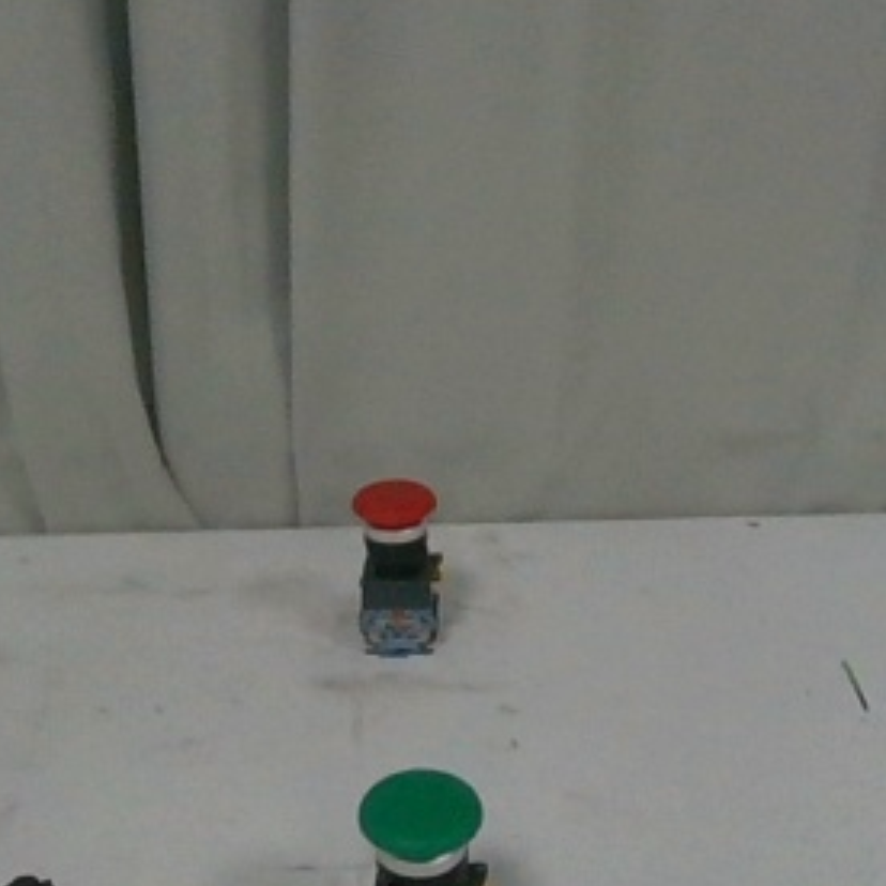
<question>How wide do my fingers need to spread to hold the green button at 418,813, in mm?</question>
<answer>36 millimeters or so.</answer>
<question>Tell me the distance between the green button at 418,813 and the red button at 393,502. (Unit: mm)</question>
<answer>The distance is about 218 millimeters.</answer>
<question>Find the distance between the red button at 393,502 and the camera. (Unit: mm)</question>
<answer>Roughly 573 millimeters.</answer>
